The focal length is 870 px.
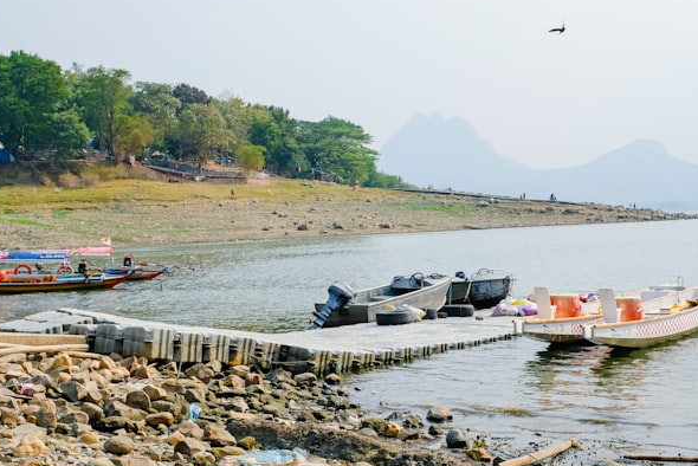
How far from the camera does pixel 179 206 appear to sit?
6839 centimetres

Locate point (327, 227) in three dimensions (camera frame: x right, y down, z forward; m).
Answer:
(-1.81, -0.44, 73.76)

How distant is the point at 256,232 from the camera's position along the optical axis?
66891 mm

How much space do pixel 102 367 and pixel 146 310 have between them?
13.9 meters

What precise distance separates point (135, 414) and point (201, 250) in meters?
43.8

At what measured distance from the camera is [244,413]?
12.8m

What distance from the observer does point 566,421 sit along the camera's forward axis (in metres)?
13.2

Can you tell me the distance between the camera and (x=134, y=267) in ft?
123

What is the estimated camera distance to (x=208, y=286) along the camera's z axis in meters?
35.9

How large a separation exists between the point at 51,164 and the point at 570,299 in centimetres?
6365

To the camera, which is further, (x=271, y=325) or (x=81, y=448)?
(x=271, y=325)

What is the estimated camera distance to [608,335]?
18696 millimetres

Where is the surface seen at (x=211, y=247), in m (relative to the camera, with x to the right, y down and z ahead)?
(-8.95, 0.97, 57.41)

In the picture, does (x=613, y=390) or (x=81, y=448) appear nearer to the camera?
(x=81, y=448)

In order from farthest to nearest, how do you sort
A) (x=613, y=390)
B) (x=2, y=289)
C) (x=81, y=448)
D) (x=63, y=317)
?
(x=2, y=289), (x=63, y=317), (x=613, y=390), (x=81, y=448)

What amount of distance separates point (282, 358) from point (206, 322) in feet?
28.2

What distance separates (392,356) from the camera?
18732 mm

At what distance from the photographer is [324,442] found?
1067 centimetres

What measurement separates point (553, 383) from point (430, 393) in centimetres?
250

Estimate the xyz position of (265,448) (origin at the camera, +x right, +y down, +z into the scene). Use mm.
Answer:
(-1019, 2663, 10817)

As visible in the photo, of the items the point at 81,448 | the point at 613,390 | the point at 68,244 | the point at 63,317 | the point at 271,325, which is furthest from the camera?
the point at 68,244

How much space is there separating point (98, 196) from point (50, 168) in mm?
10624

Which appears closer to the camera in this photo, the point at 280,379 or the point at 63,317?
the point at 280,379
